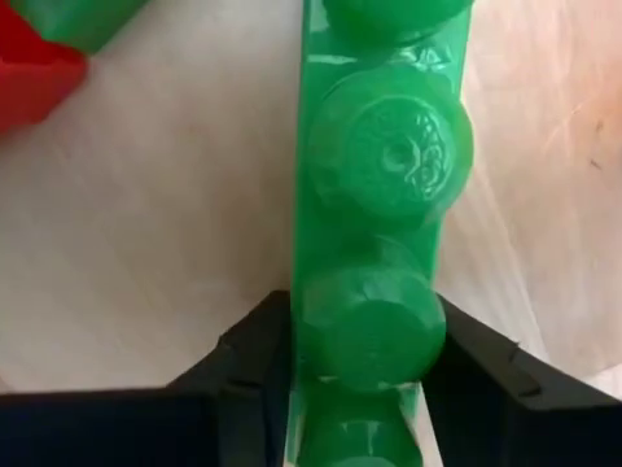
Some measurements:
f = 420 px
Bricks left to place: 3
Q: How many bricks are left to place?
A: 3 bricks
Q: I'm wondering how far the point at x=594, y=252 is from the spot @ x=385, y=155.
A: Roughly 82 mm
Q: What's the camera depth reading for the point at x=594, y=252?
A: Roughly 111 mm
Q: Estimate depth: the point at x=518, y=136.
A: Roughly 101 mm
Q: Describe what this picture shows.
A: A dark gripper reaches around a shiny green studded toy brick on a pale wooden-looking surface, with red and green pieces in the top left corner.
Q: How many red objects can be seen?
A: There is one red object in view.
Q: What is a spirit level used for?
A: It is used to check whether a surface is perfectly horizontal or vertical.
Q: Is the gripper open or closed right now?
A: The gripper is partly open, with its jaws on either side of a green piece.
